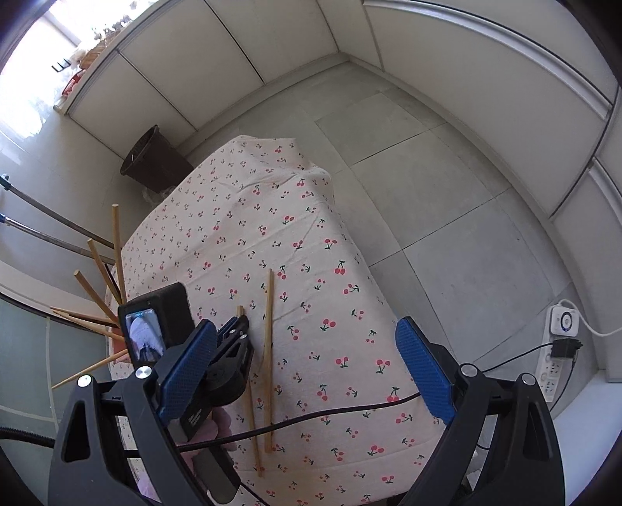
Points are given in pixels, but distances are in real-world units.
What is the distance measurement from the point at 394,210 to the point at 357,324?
398 millimetres

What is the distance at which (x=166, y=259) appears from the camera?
0.404 m

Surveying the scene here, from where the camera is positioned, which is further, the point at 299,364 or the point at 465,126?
the point at 465,126

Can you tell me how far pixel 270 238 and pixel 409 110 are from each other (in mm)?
697

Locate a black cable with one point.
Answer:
(329,412)

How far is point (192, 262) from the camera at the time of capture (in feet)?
1.228

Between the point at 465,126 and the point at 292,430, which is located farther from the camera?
the point at 465,126

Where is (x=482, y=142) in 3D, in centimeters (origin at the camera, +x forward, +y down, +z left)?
(45.2, -30.3, -46.3)

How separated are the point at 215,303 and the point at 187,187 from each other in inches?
11.52

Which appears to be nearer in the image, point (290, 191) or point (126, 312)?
point (126, 312)

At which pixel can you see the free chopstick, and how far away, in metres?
(268,350), 0.268 metres

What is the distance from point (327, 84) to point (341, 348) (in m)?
1.088

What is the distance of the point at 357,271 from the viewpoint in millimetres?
272

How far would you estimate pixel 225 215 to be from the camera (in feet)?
1.216

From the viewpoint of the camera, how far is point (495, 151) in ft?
1.316

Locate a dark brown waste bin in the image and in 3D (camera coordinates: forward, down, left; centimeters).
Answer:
(155,159), at (77.5, -39.6, 61.7)

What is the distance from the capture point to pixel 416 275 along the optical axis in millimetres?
482

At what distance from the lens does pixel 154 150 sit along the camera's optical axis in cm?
75.2

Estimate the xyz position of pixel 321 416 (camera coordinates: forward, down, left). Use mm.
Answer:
(218, 172, -16)

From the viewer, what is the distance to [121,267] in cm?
22.4

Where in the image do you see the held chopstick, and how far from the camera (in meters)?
(248, 408), 0.250 meters
